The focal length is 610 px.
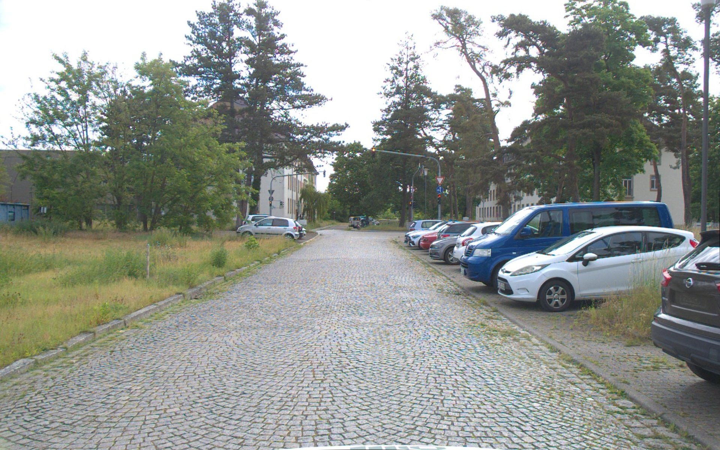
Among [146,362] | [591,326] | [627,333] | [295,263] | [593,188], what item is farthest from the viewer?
[593,188]

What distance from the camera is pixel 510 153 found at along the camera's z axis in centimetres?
3755

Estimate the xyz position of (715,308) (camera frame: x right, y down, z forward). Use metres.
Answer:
(3.00, 0.71, 5.20)

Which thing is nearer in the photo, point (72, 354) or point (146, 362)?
point (146, 362)

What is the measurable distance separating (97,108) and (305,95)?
2800 centimetres

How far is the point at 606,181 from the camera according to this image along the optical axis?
4954 centimetres

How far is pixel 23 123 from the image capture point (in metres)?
34.8

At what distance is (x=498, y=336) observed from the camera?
8556 mm

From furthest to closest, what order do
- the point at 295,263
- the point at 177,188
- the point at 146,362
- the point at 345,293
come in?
the point at 177,188
the point at 295,263
the point at 345,293
the point at 146,362

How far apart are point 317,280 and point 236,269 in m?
3.75

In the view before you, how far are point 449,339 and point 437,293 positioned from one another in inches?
208

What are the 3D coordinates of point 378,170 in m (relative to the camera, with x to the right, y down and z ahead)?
(1.63, -6.29, 79.24)

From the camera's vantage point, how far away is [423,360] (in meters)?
6.70

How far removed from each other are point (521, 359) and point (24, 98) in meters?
35.7

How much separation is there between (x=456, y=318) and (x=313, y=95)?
5364 cm

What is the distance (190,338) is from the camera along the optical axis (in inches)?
316

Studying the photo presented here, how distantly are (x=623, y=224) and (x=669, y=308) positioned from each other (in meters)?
6.30

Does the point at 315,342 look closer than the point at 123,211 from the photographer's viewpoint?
Yes

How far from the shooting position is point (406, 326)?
8.99 metres

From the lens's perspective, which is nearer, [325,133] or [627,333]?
[627,333]

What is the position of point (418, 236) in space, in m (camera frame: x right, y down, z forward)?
(2.78, 0.74, 32.03)

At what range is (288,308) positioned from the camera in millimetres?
10451

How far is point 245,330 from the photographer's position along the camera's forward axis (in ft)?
27.9
